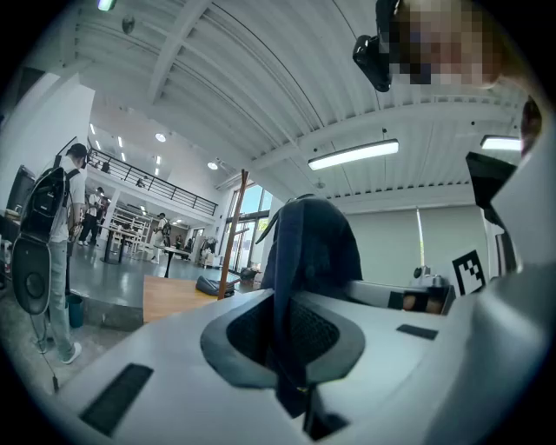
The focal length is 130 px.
[request] Which one is farther, camera-wise: the point at (x=212, y=296) or the point at (x=387, y=176)?
[reply] point at (x=387, y=176)
[request] Which one is farther, camera-wise: the point at (x=234, y=192) or the point at (x=301, y=137)?
[reply] point at (x=234, y=192)
[request] Which one is farther, camera-wise: the point at (x=365, y=163) or the point at (x=387, y=130)?
[reply] point at (x=365, y=163)
